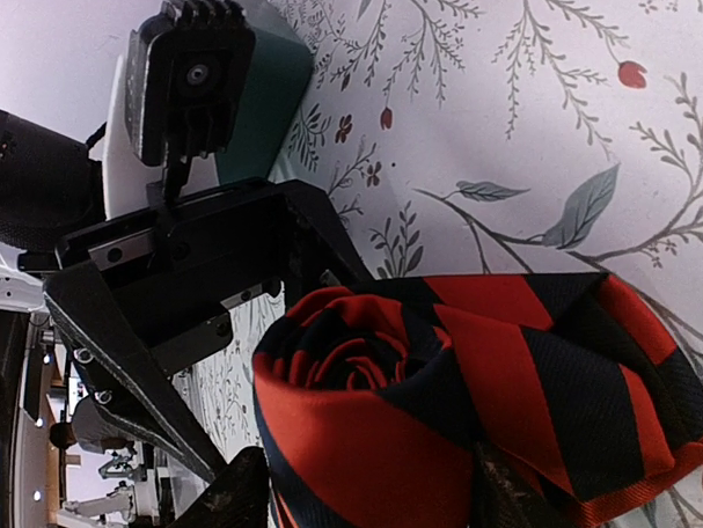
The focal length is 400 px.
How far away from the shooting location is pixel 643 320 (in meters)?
0.069

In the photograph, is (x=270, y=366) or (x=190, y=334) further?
(x=190, y=334)

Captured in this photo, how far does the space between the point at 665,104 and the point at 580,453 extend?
0.082 m

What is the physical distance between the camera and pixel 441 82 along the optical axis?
139mm

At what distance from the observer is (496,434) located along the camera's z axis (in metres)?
0.079

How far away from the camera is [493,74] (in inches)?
4.61

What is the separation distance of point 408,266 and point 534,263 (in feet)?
0.179

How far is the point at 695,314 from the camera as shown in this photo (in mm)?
61

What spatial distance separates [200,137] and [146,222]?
1.84 inches

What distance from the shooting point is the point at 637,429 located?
60 millimetres

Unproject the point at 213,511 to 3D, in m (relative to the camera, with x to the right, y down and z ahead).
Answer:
(-0.027, 0.047, 0.062)

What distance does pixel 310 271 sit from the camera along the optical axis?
6.39 inches

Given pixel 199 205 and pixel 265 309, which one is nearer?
pixel 199 205

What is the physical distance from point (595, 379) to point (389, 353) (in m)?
0.048

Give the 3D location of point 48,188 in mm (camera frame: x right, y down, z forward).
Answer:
(-144, -35, 147)

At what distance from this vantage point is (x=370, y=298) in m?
0.098

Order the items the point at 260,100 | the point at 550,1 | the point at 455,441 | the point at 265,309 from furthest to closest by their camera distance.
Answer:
the point at 265,309 → the point at 260,100 → the point at 550,1 → the point at 455,441

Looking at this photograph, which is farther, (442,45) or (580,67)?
(442,45)

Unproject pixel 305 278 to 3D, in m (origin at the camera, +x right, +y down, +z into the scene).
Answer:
(-0.019, 0.006, 0.165)

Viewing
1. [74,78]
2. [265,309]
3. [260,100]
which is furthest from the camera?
[74,78]

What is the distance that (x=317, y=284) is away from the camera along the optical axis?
164 millimetres

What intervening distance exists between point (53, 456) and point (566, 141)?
4139 millimetres
